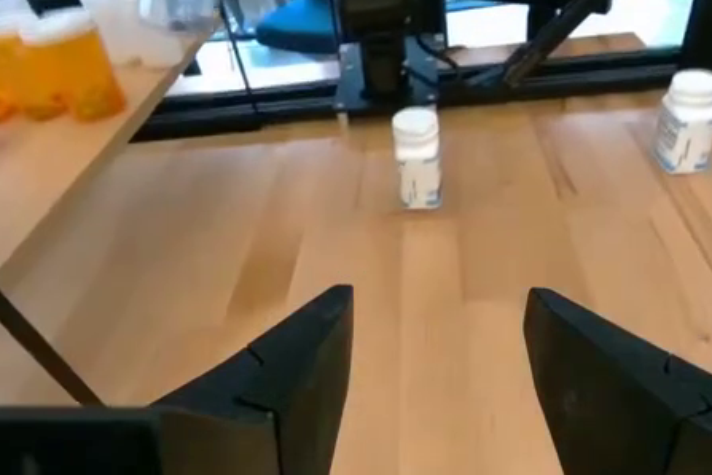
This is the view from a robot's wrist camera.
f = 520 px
- If I flick the bottle at x=690, y=112 sideways toward whichever left-or-right border of the image is closest, does it go right or left?
(A) right (B) left
- A
- Which way should the white cap at x=64, y=24 be pushed to move it toward the nearest side edge of the photo, right or left?
(A) right (B) left
- B
- Should I advise someone starting from the white cap at x=64, y=24 to search to the left in the image for the bottle at x=690, y=112?
(A) yes (B) no
- B
- Trimming the image upward from its lower edge, which of the bottle at x=690, y=112 or the white cap at x=64, y=24 is the last to be trimmed off?
(A) the white cap (B) the bottle
- A
